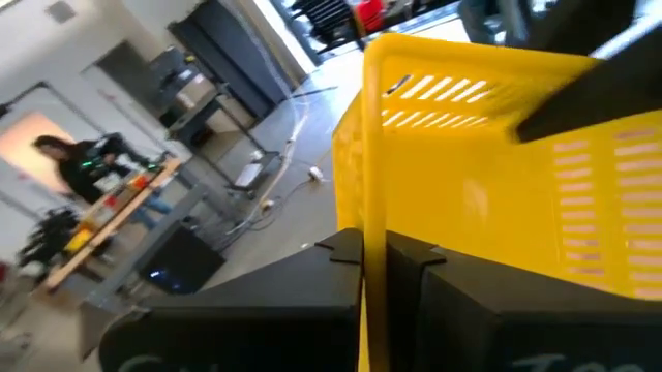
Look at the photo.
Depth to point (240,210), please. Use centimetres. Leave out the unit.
391.9
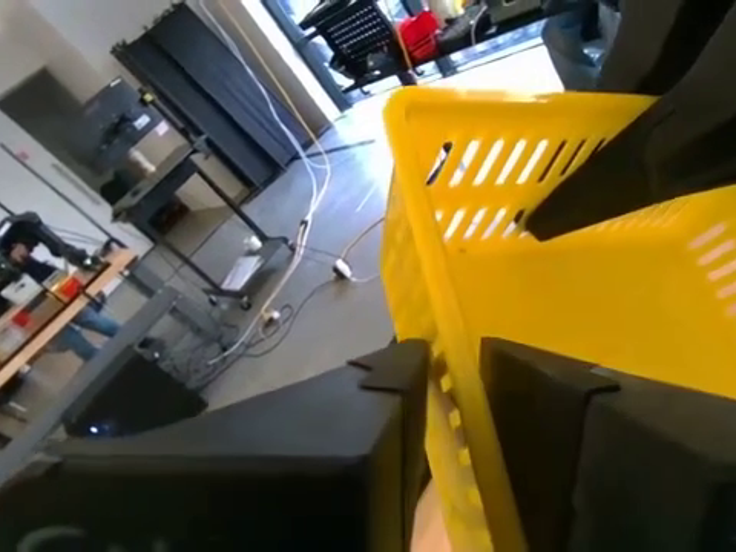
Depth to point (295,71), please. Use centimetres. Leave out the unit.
516.3
